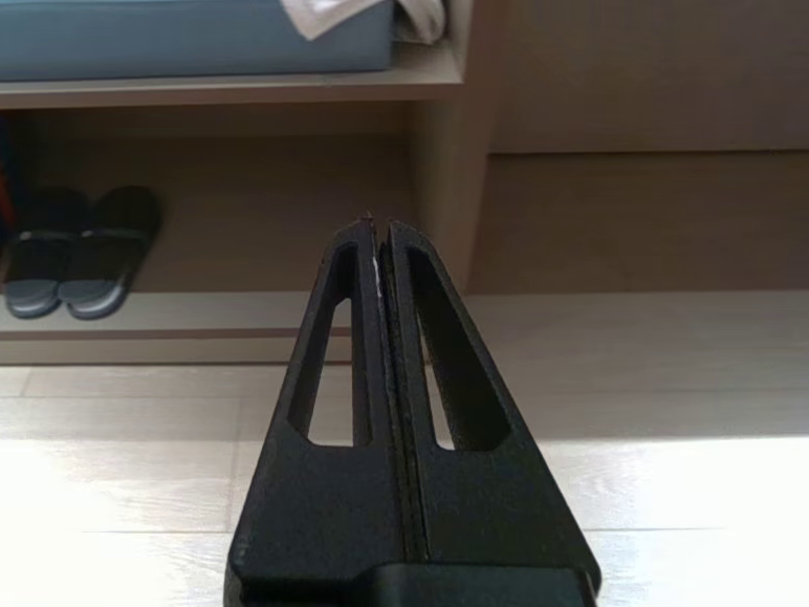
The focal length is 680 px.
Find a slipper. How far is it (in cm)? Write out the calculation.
Location: (113, 244)
Edges: (80, 238), (139, 266)
Size in pixels = √((139 − 80)² + (266 − 238)²) = 65 px
Actual size ≈ 10.2 cm
Distance = focal length × actual size ÷ size in pixels = 680 × 10.2 ÷ 65 = 106.7 cm
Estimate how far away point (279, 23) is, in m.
0.677
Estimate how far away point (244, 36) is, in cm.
68.4
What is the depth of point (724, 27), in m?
1.181
